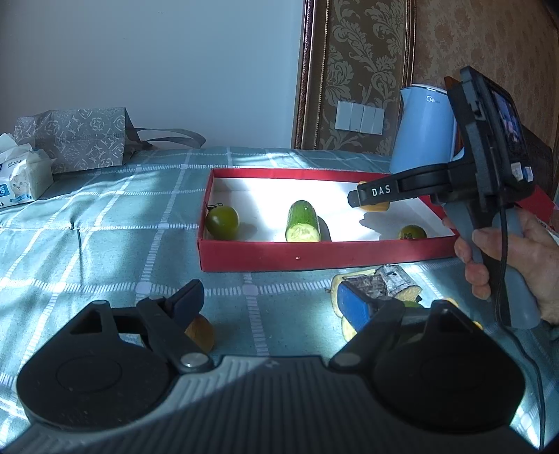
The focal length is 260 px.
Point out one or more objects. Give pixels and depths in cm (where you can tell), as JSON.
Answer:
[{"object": "green tomato", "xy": [222, 221], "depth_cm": 25.0}, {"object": "red tray", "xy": [314, 255], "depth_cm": 22.5}, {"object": "tissue pack", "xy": [21, 175]}, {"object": "grey gift bag", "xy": [80, 140], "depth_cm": 40.0}, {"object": "blue kettle", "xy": [425, 131], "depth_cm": 48.2}, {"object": "small brown fruit", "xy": [201, 330], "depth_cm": 14.4}]

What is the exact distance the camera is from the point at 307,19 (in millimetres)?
550

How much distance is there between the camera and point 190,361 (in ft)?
0.192

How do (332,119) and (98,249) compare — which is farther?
(332,119)

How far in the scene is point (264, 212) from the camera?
32.3 cm

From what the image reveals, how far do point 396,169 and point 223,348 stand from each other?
1.830ft

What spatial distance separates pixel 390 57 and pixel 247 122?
518mm

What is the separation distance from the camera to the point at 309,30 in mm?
569

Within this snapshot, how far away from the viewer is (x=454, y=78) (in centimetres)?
77.2

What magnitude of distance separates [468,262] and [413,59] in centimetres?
83.4

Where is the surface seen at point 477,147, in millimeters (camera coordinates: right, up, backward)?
(128, 46, -119)

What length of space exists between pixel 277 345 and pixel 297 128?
2.121 ft

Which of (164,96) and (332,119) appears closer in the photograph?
(164,96)

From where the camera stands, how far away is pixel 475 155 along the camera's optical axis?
0.121 metres

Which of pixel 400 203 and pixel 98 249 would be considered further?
pixel 400 203

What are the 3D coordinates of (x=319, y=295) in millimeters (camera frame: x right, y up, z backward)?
(41, -62, -211)

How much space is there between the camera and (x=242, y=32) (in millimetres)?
591

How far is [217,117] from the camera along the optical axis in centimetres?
69.9
